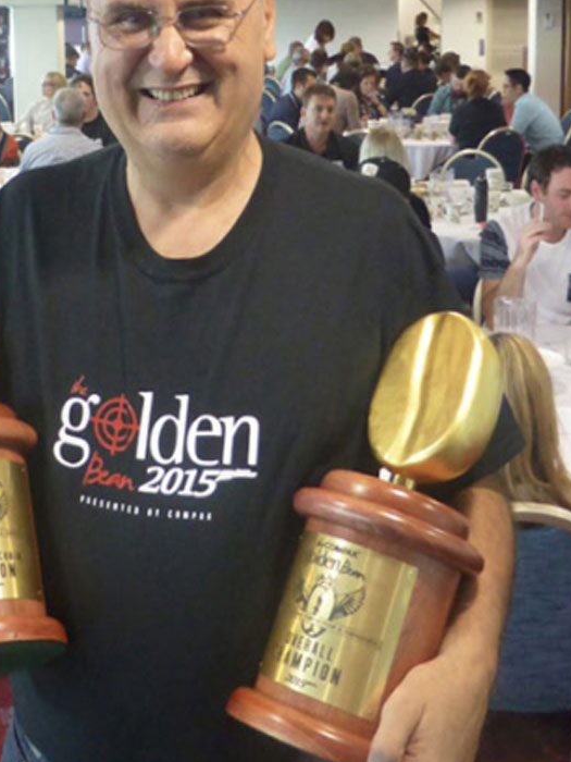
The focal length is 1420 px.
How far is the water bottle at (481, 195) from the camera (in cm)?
703.5
